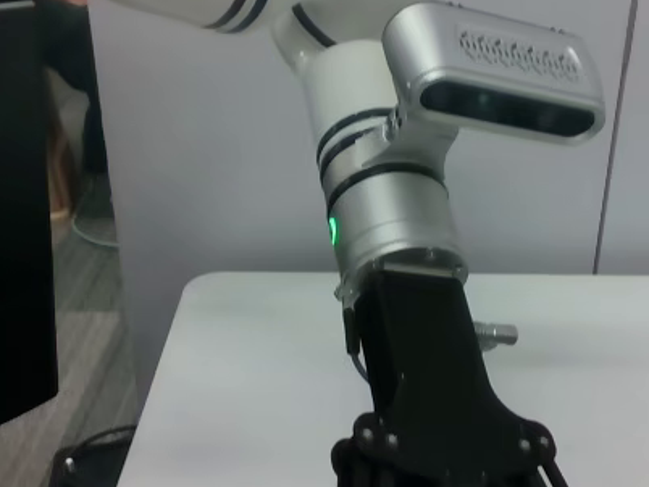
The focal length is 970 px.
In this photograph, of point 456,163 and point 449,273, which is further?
point 456,163

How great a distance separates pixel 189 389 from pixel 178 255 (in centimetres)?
18.7

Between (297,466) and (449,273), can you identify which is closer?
(449,273)

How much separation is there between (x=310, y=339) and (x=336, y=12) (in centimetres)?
27.8

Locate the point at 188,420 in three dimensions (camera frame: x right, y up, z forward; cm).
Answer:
(-8.4, -10.9, 60.8)

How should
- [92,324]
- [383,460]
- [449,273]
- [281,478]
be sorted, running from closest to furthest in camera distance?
1. [383,460]
2. [449,273]
3. [281,478]
4. [92,324]

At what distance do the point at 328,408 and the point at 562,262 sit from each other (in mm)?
268

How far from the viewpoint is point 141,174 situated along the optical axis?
0.77 meters

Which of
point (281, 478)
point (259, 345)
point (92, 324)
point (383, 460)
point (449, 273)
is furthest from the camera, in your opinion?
point (92, 324)

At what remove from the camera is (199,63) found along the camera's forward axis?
28.43 inches

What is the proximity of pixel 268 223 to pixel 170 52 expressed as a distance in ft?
0.50

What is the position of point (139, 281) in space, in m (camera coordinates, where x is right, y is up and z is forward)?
(-0.153, -0.031, 0.815)

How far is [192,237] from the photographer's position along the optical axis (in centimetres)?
79.0

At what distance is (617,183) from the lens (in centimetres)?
74.7

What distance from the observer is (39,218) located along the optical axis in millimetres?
709

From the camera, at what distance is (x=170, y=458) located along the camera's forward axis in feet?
1.89

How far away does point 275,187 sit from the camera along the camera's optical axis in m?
0.77

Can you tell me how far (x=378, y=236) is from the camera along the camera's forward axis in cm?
40.4

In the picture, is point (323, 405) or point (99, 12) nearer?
point (323, 405)

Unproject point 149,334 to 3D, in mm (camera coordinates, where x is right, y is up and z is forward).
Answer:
(-149, -78, 836)

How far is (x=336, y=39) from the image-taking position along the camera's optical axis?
477 millimetres

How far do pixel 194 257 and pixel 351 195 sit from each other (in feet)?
1.30

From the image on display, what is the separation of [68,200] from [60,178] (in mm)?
60
